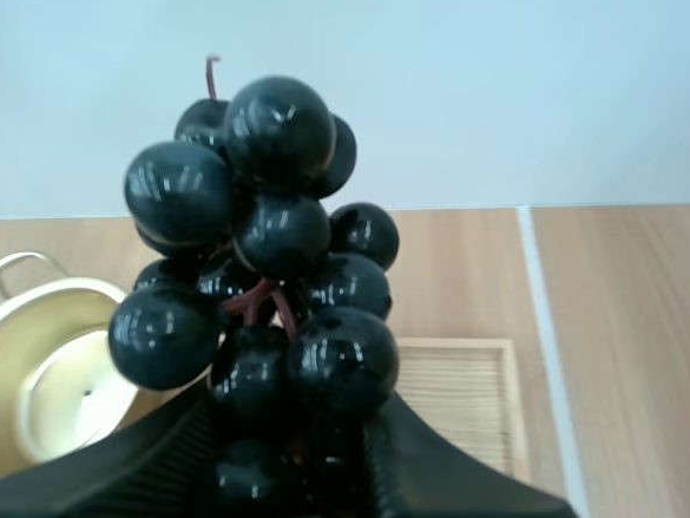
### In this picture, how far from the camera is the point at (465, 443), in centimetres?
Estimated at 34.3 centimetres.

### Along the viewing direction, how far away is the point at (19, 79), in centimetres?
The depth is 36.1 centimetres.

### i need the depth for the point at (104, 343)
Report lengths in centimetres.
The camera is 42.5 centimetres from the point at (104, 343).

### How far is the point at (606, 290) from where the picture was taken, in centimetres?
I'd estimate 40.4 centimetres.

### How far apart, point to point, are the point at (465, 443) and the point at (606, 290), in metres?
Around 0.191 metres.

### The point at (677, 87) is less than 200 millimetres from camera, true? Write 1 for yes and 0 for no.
0

